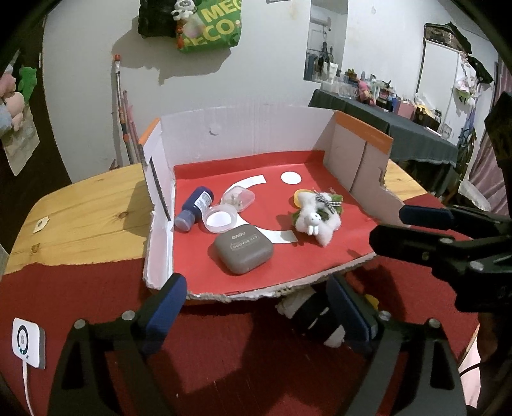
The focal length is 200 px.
Can you tell me if the grey case @ (242, 247) is narrow enough for a gripper that opens to 10 centimetres? Reply YES or NO.
Answer:
YES
To get the box @ (189, 143) to the grey case @ (242, 247), which way does it have to go in the frame: down or up?
Answer:
down
